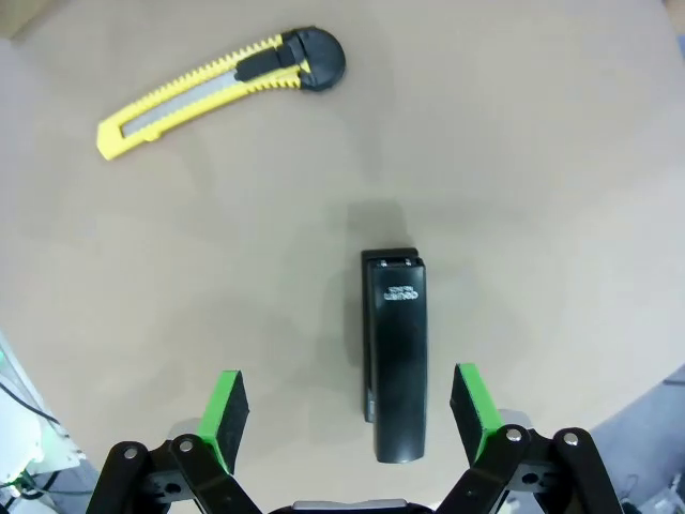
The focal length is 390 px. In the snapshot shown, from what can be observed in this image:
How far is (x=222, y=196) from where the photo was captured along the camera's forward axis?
20.9cm

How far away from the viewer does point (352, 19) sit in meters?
0.184

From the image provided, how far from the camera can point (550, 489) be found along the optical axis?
8.2cm

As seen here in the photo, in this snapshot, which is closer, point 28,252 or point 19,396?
point 28,252

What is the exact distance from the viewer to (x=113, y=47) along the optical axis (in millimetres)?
178

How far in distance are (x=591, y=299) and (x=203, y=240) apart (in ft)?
0.864

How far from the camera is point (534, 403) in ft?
0.859

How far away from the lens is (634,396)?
273 mm

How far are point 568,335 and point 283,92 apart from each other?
0.819 ft

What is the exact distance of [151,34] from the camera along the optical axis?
179 millimetres

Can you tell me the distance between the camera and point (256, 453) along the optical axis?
0.262 metres

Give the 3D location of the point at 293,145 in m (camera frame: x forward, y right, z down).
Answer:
(0.203, -0.027, -0.065)

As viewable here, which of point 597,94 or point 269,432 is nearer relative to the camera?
point 597,94

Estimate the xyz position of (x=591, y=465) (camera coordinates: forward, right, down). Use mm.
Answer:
(73, 62, 50)

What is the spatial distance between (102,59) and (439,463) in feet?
1.218

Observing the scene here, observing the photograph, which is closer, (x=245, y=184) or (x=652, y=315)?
(x=245, y=184)

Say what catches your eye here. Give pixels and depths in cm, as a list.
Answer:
- stapler [395, 359]: 19.2 cm

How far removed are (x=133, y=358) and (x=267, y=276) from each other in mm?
116
